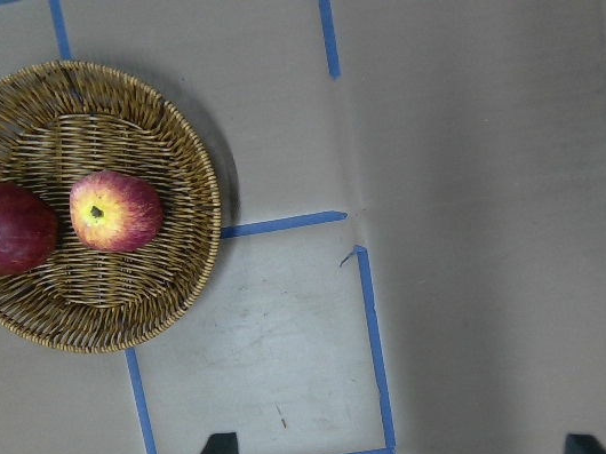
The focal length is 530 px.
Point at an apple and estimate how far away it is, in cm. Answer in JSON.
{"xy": [116, 212], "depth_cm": 43.8}
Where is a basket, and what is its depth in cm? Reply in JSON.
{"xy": [193, 268], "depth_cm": 48.0}
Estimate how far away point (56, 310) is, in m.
0.497
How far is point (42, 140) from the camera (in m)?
0.480
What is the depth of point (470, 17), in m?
0.458
